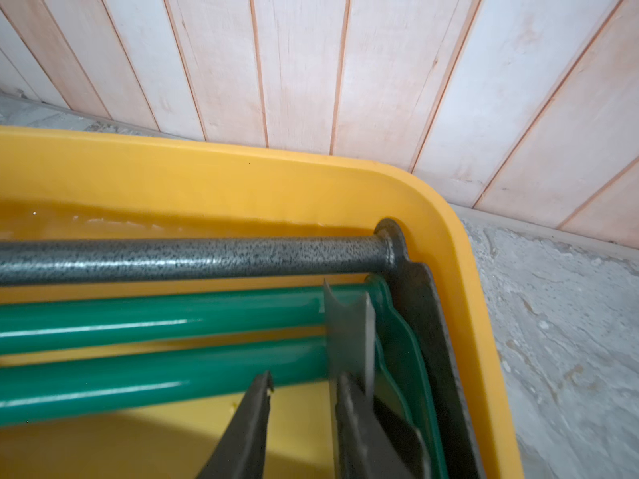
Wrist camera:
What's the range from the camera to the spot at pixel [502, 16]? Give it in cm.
16.4 cm.
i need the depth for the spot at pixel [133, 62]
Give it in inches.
10.8 in.
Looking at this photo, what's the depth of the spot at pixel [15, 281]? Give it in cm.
11.9 cm.
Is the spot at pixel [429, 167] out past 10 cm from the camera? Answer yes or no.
Yes.
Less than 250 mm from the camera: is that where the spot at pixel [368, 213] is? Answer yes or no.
Yes.
